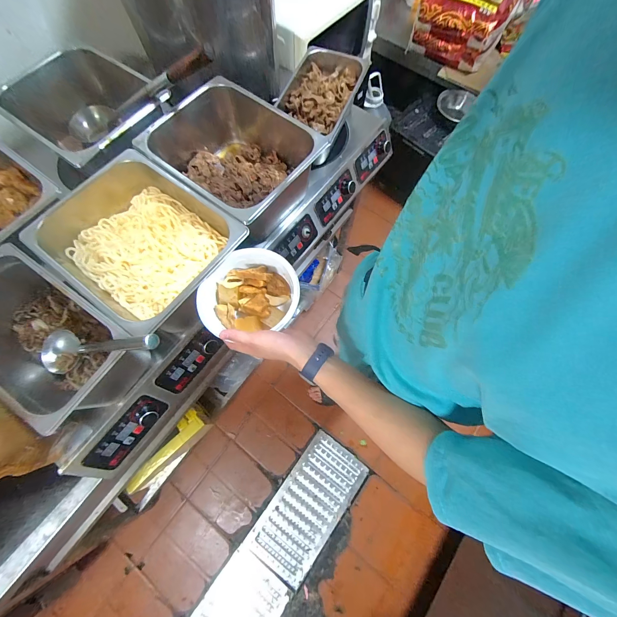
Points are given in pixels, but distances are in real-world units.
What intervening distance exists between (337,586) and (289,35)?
2.116m

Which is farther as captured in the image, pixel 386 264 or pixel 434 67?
pixel 434 67

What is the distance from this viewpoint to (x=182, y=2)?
1.992ft

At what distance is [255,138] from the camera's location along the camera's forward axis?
2.429 ft

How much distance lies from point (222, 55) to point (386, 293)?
0.784 metres

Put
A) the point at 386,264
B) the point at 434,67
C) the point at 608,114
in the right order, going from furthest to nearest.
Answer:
the point at 434,67
the point at 386,264
the point at 608,114

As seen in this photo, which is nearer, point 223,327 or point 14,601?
point 223,327

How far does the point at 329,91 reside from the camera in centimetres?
72.4

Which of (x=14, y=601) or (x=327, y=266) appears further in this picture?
(x=327, y=266)

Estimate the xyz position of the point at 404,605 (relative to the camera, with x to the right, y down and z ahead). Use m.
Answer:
(0.435, 1.342, 1.239)

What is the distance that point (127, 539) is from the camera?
1228mm

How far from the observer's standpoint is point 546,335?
15.4 centimetres

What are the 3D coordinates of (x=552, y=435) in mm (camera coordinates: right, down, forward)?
(146, 76, 163)

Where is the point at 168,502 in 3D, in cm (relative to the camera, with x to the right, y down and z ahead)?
(-65.2, 90.2, 127.5)

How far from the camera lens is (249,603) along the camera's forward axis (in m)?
1.248

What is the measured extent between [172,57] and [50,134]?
0.376 metres

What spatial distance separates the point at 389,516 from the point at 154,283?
4.683 ft

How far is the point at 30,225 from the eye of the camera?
0.486 m

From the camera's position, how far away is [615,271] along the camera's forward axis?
0.132 m

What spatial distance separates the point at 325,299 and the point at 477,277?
135.7 cm

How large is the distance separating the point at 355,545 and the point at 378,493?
0.234 meters

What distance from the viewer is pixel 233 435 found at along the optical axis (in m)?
1.345

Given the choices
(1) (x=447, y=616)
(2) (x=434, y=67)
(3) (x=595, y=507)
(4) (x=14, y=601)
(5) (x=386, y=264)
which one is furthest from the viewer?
(2) (x=434, y=67)
